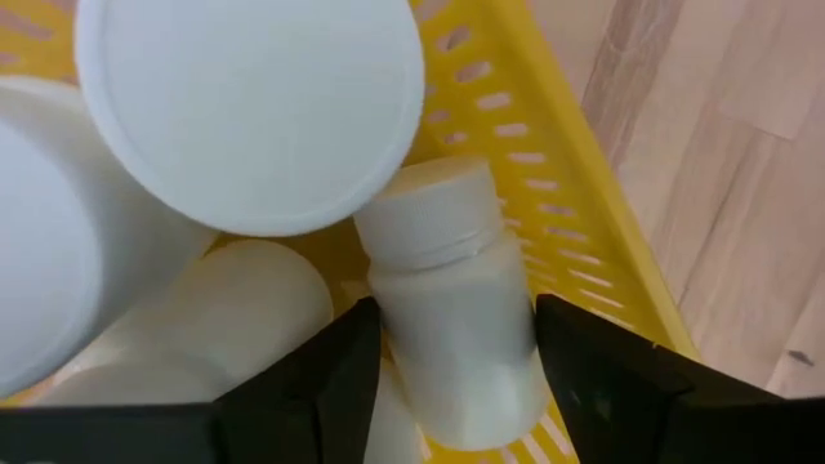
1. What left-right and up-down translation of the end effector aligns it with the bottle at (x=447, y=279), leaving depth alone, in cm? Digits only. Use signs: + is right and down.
[-0.3, -1.8]
